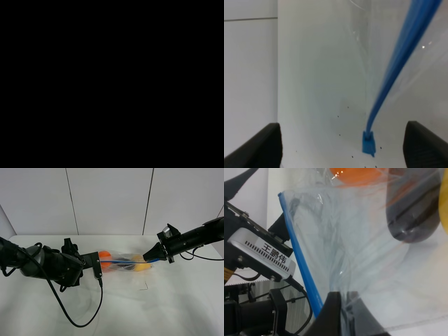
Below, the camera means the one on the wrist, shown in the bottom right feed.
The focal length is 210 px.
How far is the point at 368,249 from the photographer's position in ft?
1.025

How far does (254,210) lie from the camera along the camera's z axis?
90.9cm

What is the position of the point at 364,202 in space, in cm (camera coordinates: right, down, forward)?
(4.5, -7.9, 33.0)

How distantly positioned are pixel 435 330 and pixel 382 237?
132mm

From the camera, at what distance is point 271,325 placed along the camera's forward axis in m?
0.624

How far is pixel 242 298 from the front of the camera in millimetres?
7550

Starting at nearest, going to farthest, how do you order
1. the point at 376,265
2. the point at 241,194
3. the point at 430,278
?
the point at 430,278 → the point at 376,265 → the point at 241,194

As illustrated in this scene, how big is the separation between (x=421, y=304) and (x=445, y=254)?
6.6 cm

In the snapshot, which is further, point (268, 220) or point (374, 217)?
point (268, 220)

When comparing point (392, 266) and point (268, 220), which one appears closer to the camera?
point (392, 266)

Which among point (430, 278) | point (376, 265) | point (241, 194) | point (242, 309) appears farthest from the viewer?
point (241, 194)

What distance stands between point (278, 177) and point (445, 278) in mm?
654

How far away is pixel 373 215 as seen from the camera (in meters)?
0.313

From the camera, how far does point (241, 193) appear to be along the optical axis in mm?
851

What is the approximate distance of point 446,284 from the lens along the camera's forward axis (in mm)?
227

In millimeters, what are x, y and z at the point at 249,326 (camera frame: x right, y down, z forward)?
(-237, 202, 587)

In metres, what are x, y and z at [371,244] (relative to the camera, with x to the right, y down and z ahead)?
(0.053, -0.013, 0.311)

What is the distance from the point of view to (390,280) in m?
0.285

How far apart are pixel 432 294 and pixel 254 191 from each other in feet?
2.690

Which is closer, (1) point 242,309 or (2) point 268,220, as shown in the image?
(1) point 242,309

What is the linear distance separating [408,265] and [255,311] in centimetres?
48.2

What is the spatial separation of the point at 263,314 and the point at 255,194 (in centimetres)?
51.0

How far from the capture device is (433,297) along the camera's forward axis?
23.9 centimetres
